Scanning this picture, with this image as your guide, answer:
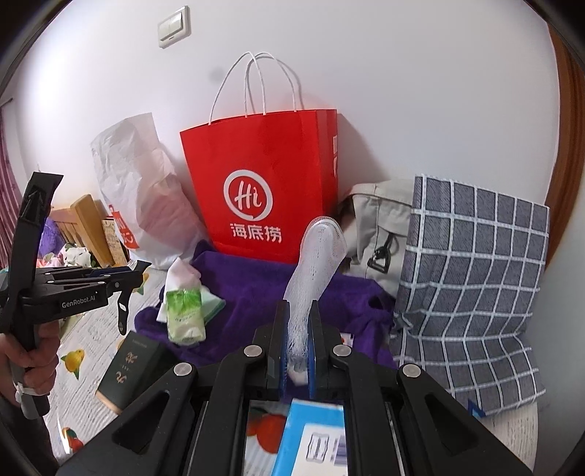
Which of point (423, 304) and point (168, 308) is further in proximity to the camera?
point (168, 308)

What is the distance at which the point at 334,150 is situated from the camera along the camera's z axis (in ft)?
1.093

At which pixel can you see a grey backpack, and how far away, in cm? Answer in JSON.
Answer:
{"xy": [380, 227], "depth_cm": 30.2}

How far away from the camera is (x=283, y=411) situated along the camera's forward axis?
216 mm

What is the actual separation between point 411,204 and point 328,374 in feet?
0.840

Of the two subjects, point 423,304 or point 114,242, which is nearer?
point 423,304

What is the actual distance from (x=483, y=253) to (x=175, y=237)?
0.507 m

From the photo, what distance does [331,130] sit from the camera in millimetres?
299

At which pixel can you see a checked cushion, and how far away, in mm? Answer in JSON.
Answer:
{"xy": [472, 278], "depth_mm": 223}

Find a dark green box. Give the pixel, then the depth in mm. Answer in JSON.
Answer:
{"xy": [132, 370], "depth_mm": 191}

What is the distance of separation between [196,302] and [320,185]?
0.239 m

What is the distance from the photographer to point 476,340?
23.9 cm

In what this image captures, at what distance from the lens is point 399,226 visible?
0.919ft

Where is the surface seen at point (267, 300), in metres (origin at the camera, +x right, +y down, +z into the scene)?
(-0.049, 0.083, 0.357)

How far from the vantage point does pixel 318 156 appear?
26.7cm

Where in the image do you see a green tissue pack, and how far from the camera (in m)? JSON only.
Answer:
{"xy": [184, 315], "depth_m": 0.282}

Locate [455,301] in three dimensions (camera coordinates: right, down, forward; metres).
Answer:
(0.206, 0.068, 0.236)

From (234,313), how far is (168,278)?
0.421 ft

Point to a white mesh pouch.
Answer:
[318, 260]

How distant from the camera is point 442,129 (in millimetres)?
276

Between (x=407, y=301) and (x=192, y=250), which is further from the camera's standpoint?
(x=192, y=250)

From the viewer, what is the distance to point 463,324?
24.5cm
